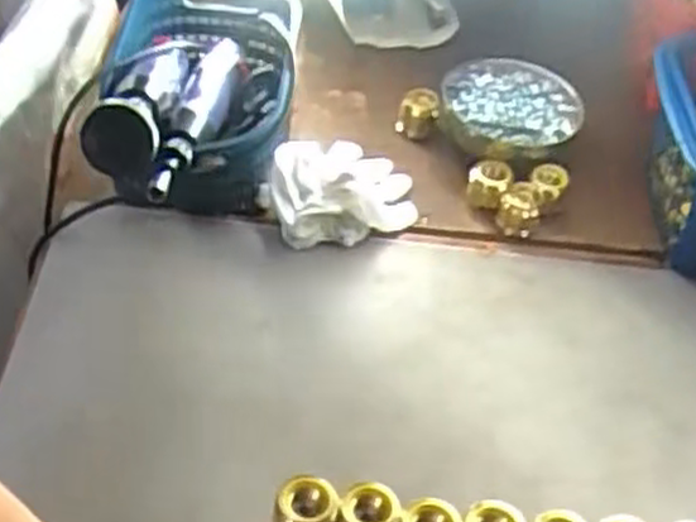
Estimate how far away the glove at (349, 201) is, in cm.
71.1
